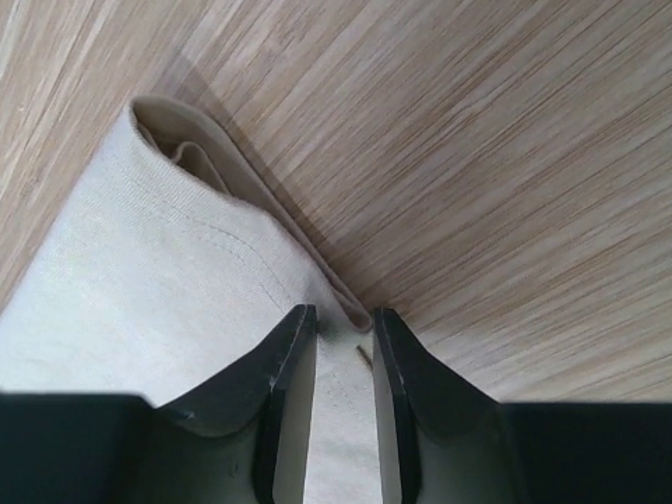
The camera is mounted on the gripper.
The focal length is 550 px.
The point at x=572, y=299 has a depth from the camera of 12.6 centimetres.
The image puts the point at x=301, y=405 at a depth of 10.7 centimetres.
Of the point at x=60, y=228 and the point at x=467, y=203, the camera is farther from the point at x=60, y=228.
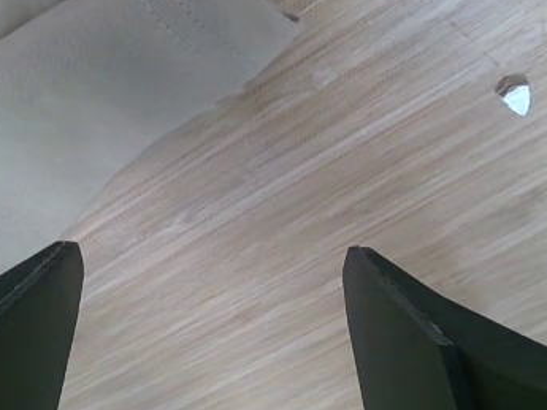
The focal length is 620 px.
The point at x=213, y=38 has a depth from the camera of 17.4 centimetres.
The image puts the point at x=70, y=298 at a depth of 13.9 centimetres.
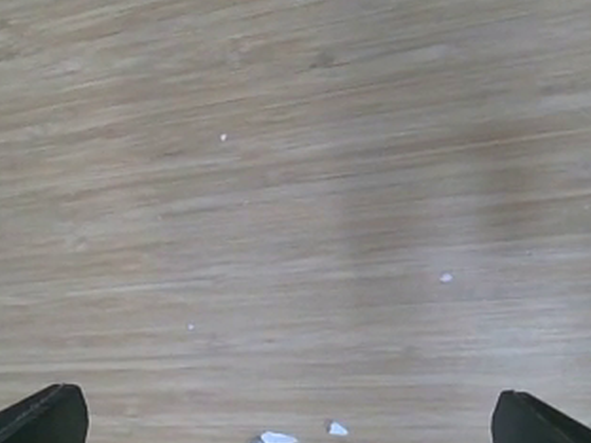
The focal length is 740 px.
The point at x=165, y=315 has a depth from the camera of 32.0 centimetres.
The image puts the point at x=521, y=84 at a depth of 25.4 centimetres.
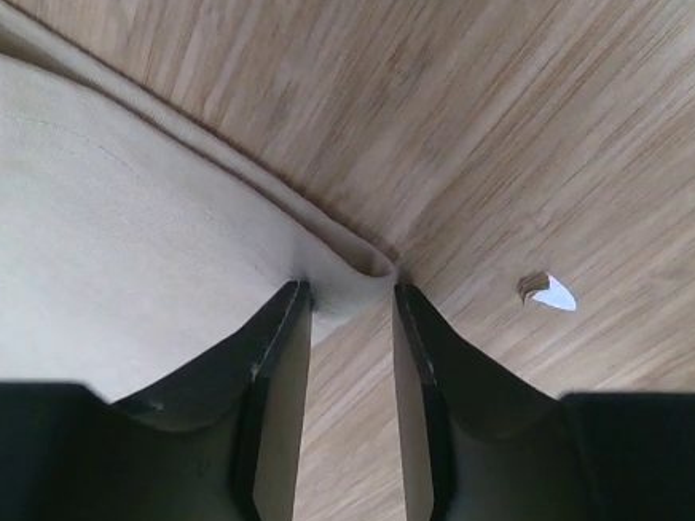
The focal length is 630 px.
The point at x=619, y=262 has a depth from the camera of 12.8 centimetres.
The image puts the point at x=683, y=16 at a depth of 9.3 centimetres.
